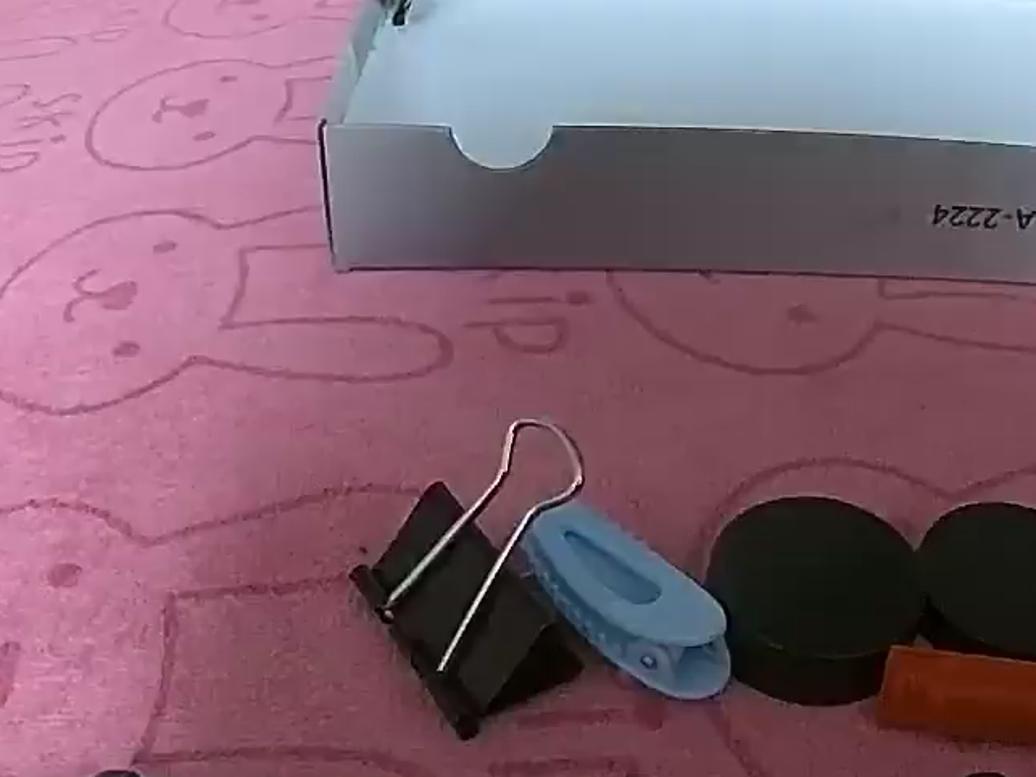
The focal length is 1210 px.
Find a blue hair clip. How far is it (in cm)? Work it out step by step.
Position in the image: (629, 598)
Edges: (525, 526), (730, 682)
Apparent size = √((730 − 525)² + (682 − 526)²) = 258 px
Actual size ≈ 3.8 cm
Distance from the camera = focal length × actual size ÷ apparent size = 1210 × 3.8 ÷ 258 = 17.8 cm
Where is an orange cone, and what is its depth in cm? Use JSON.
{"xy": [1025, 695], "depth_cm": 16.0}
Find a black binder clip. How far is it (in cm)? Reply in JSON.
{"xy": [477, 619], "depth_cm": 17.2}
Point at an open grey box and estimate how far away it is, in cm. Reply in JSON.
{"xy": [904, 216], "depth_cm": 24.4}
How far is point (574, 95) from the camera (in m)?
0.322
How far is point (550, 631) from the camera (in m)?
0.170
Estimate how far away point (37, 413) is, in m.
0.221
